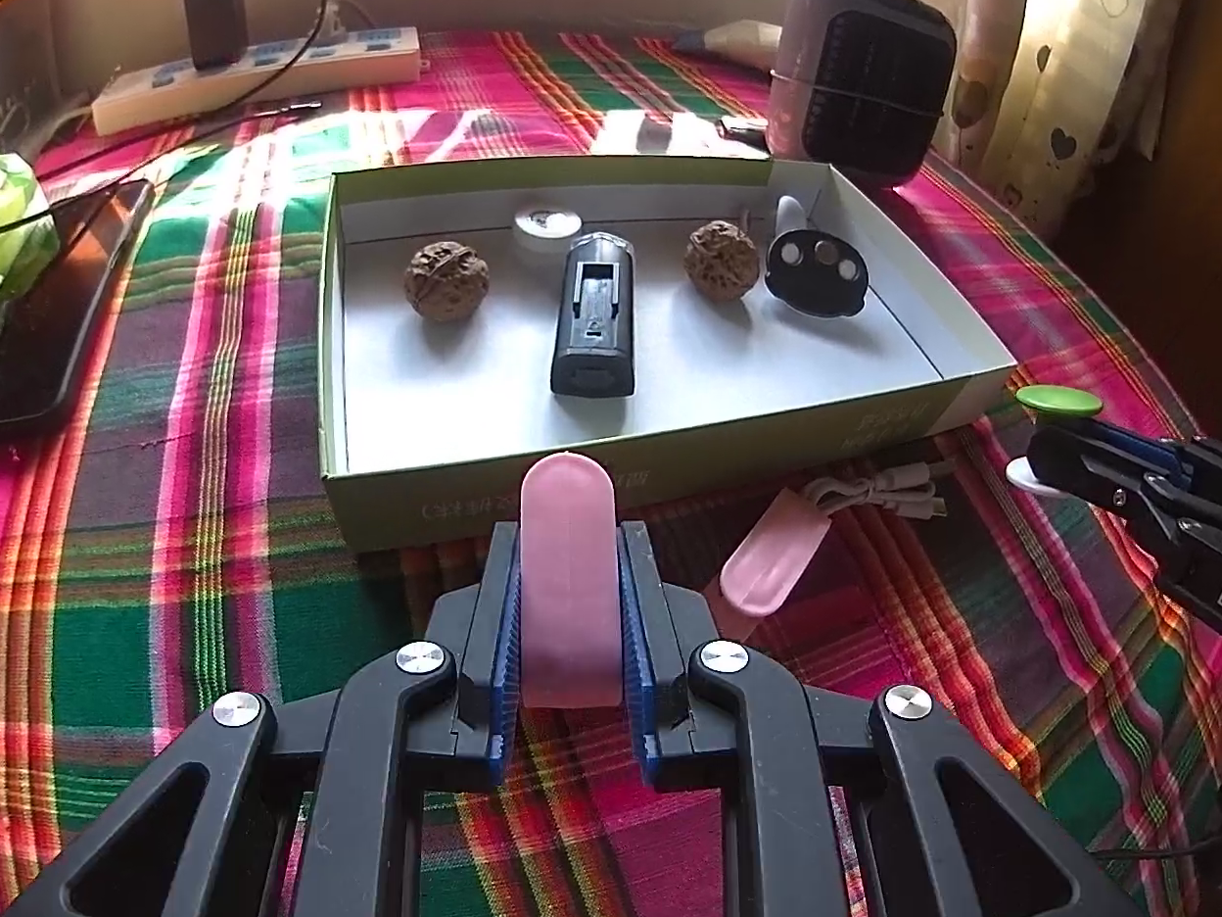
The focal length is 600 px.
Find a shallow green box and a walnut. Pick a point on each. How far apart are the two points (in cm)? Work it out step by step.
Shallow green box: pixel (434, 421), depth ≈ 18.2 cm
Walnut: pixel (446, 280), depth ≈ 19.8 cm
Gap across the image ≈ 4.6 cm
Depth gap = 19.8 - 18.2 = 1.6 cm
Distance = √(gap across the image² + depth gap²) = √(4.6² + 1.6²) = 4.9 cm
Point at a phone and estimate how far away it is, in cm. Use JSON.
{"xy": [54, 328], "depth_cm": 18.0}
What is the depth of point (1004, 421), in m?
0.217
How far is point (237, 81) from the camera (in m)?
0.333
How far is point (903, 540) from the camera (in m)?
0.173
